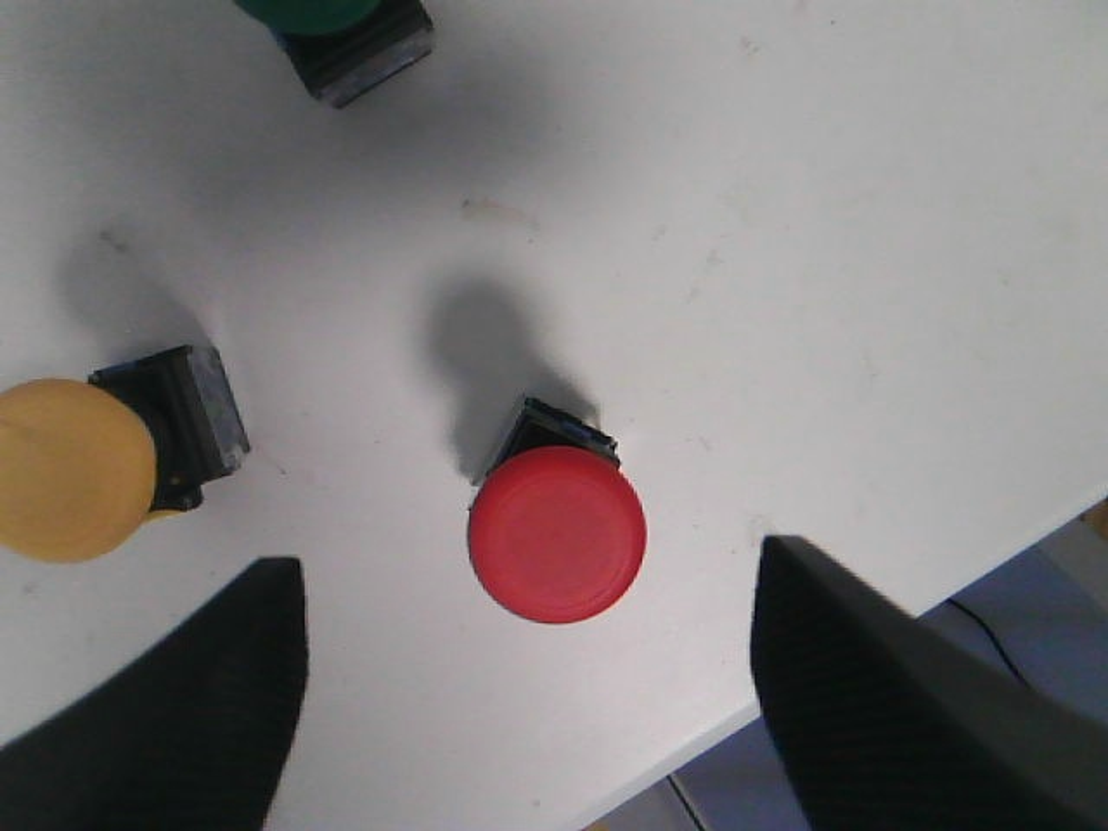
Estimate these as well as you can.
Q1. To pick up the red button, how wide is it across?
A. 2.1 cm
B. 11.6 cm
C. 3.7 cm
D. 6.6 cm
A1. C. 3.7 cm

Q2. How far back from the lens is the red button?
A. 65.4 cm
B. 17.9 cm
C. 9.3 cm
D. 34.2 cm
A2. B. 17.9 cm

